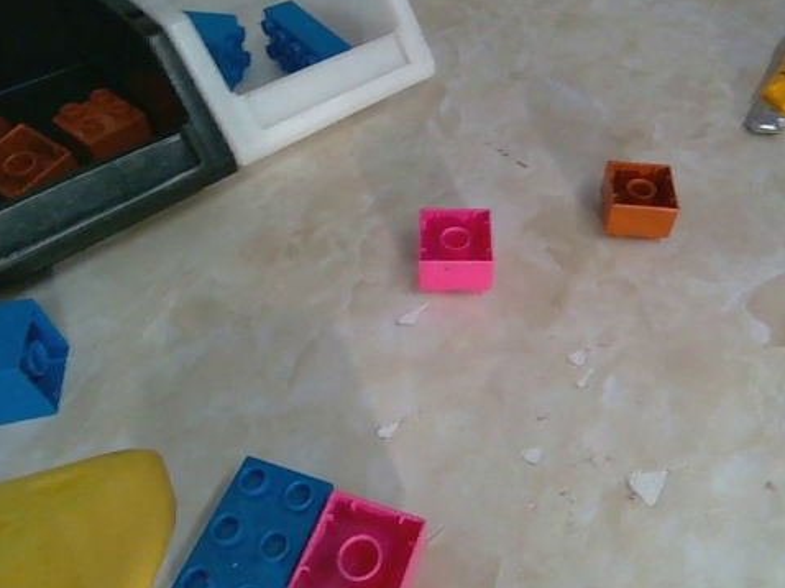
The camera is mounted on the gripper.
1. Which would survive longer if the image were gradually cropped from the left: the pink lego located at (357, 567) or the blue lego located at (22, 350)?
the pink lego
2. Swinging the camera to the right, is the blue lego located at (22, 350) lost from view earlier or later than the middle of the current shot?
earlier
